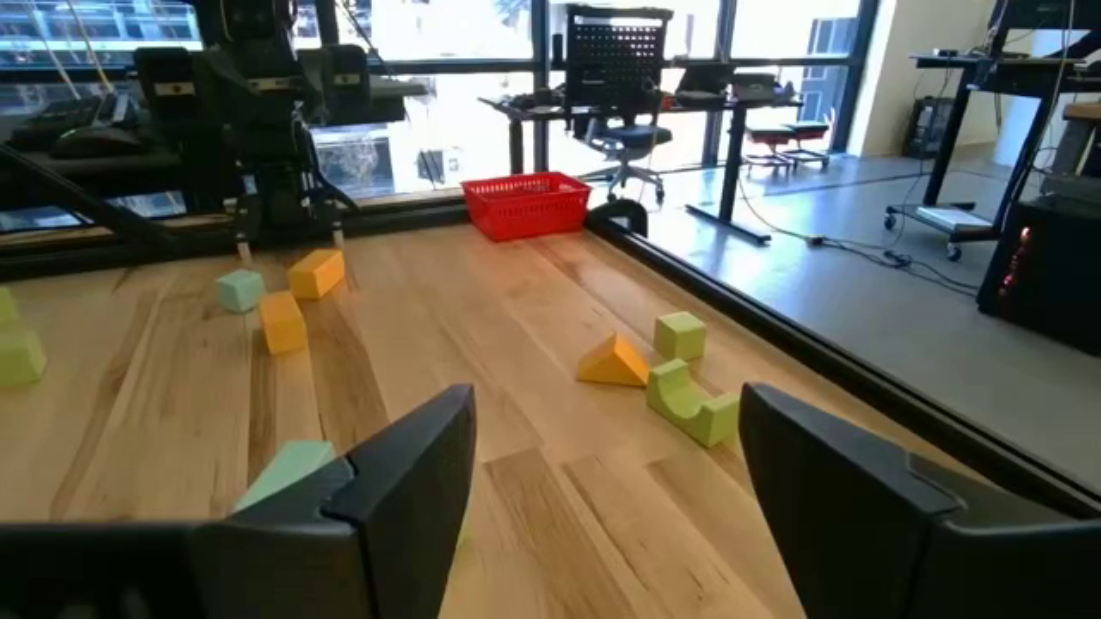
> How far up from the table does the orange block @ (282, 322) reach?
2.9 centimeters
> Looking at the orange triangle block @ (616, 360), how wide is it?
4.8 centimeters
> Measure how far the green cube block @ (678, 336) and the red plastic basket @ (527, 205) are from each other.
33.8 centimeters
